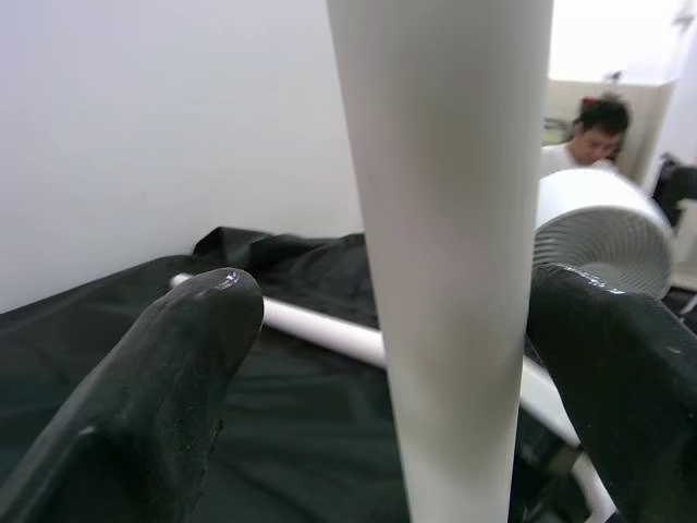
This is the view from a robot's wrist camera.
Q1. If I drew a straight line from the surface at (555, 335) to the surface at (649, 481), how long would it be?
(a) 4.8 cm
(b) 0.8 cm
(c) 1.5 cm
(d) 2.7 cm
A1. (d) 2.7 cm

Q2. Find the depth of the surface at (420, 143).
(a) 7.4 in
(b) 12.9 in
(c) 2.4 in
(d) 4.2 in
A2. (c) 2.4 in

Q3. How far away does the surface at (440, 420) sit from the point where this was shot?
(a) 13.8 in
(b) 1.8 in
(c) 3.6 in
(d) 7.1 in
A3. (c) 3.6 in

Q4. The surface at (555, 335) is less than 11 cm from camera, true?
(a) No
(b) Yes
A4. (b) Yes

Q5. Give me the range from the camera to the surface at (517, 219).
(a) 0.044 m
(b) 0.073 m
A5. (b) 0.073 m

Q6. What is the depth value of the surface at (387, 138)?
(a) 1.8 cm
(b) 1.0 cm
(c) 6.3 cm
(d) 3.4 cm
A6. (c) 6.3 cm

